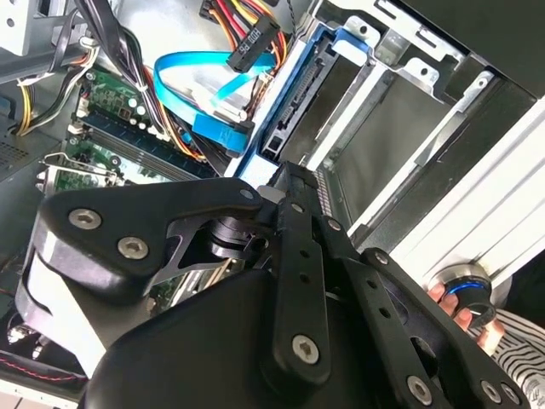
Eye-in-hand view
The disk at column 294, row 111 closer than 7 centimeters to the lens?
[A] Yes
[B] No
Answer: [B]
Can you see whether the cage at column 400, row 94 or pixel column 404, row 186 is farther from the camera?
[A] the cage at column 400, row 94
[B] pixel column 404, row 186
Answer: [A]
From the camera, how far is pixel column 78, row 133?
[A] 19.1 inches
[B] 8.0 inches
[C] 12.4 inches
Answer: [C]
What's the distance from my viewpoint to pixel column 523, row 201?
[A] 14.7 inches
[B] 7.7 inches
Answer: [A]
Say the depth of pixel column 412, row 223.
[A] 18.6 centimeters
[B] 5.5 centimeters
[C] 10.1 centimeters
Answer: [A]
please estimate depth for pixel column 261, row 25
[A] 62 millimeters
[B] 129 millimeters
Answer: [B]
